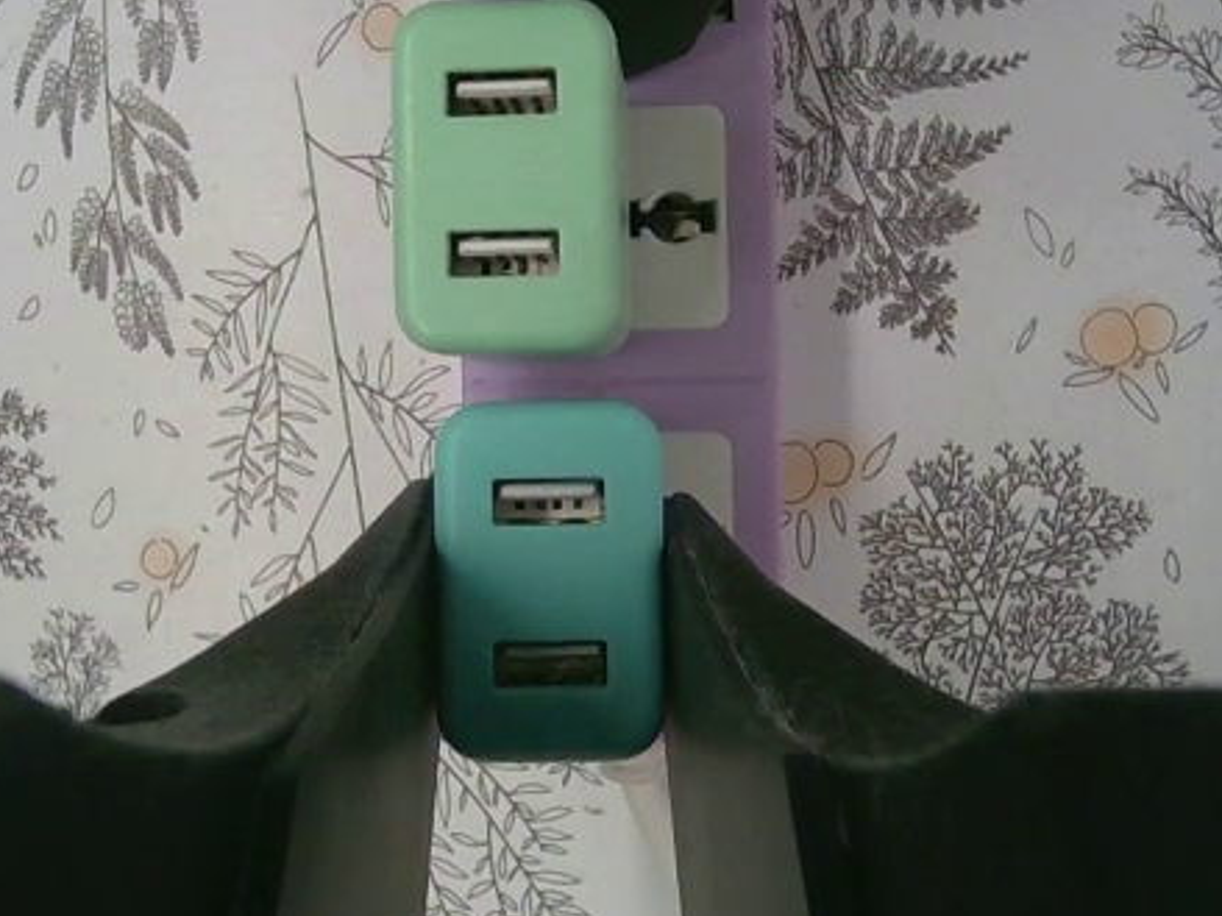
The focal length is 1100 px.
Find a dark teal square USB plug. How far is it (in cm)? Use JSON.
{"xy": [546, 669], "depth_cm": 12.1}
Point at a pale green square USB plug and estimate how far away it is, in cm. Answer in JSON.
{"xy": [508, 182], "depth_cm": 12.1}
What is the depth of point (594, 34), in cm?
12.3
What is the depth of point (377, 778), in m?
0.08
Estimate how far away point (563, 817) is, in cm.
20.0
